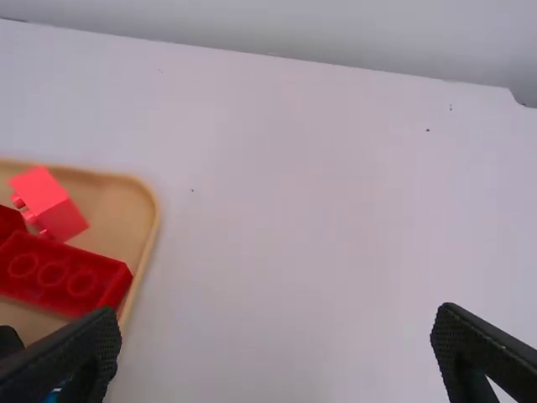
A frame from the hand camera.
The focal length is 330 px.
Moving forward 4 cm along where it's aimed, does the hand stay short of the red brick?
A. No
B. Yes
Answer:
B. Yes
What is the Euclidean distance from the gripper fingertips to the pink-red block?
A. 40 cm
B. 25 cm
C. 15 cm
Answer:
C. 15 cm
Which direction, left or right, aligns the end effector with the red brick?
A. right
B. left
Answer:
B. left
